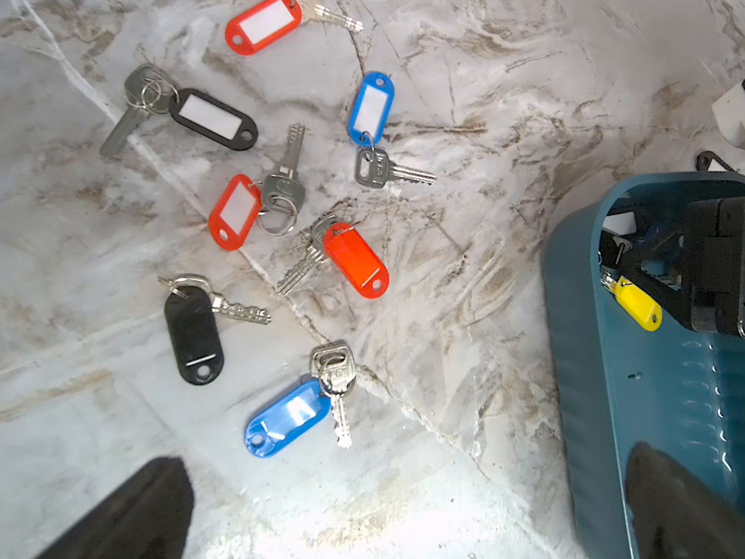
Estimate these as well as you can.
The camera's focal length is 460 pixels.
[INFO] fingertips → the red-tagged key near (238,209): 18 centimetres
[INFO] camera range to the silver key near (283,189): 26 centimetres
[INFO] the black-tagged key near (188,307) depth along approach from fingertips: 13 centimetres
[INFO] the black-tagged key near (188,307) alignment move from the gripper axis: left: 11 centimetres and down: 6 centimetres
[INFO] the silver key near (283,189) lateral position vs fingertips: left: 7 centimetres
